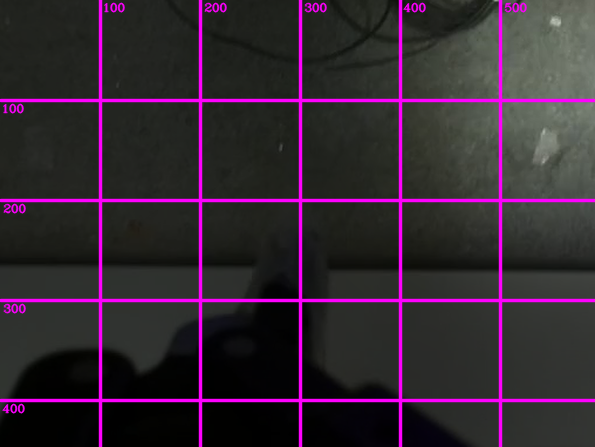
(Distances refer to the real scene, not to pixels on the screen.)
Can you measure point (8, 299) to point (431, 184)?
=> About 522 mm.
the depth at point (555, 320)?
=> About 931 mm.
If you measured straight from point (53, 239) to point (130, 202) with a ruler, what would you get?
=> About 110 mm.
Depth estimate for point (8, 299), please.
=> About 983 mm.
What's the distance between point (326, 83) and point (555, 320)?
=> About 400 mm.
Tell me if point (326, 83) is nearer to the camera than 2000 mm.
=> Yes.
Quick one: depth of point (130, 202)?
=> About 1110 mm.
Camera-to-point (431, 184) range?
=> About 1100 mm.
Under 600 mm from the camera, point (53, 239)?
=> No.
